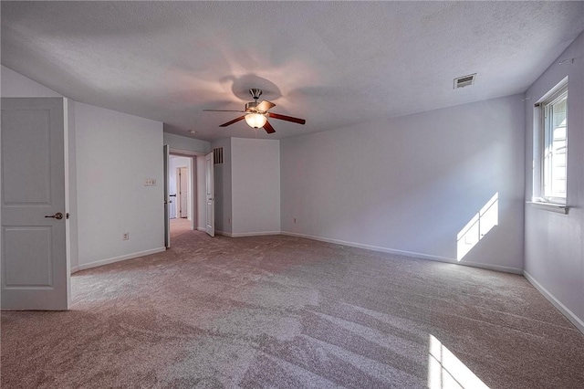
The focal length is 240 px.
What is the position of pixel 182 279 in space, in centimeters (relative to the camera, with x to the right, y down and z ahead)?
(-143, 112, 312)

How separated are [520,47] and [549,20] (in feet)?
1.13

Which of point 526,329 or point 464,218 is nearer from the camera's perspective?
point 526,329

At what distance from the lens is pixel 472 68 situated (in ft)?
8.44

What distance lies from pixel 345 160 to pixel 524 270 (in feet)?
10.6

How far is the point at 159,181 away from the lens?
15.2ft

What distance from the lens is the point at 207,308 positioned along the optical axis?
2.38m

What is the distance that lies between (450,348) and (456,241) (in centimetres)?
248

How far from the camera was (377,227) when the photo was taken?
15.1ft

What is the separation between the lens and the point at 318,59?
7.68ft

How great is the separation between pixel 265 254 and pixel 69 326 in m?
2.68

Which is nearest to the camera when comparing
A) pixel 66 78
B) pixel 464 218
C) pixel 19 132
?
pixel 19 132

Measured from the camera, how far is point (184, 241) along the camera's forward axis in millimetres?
5418

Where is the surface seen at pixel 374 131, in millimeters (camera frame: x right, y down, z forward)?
(1587, -1201, 4594)

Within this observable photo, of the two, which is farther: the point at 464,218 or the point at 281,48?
the point at 464,218

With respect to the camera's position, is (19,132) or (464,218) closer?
(19,132)

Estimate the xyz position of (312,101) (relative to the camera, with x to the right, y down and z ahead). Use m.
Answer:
(0.30, -1.34, 3.47)

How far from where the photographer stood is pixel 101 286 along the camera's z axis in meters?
2.93

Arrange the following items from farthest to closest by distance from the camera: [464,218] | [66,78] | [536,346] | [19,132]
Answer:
[464,218] → [66,78] → [19,132] → [536,346]

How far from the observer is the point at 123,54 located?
2.23 m

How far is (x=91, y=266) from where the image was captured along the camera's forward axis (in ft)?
12.0

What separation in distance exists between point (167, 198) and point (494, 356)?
522cm

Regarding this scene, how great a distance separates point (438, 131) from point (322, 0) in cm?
318
